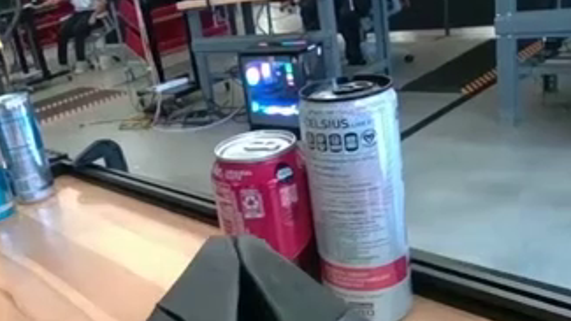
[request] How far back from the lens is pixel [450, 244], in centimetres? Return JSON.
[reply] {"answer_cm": 213.9}
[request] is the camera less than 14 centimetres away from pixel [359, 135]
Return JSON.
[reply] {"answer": false}
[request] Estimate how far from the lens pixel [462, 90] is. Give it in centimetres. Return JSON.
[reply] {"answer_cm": 389.4}
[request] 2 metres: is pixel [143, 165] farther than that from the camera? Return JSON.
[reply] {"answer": true}
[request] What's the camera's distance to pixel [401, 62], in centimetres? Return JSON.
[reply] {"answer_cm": 481.6}
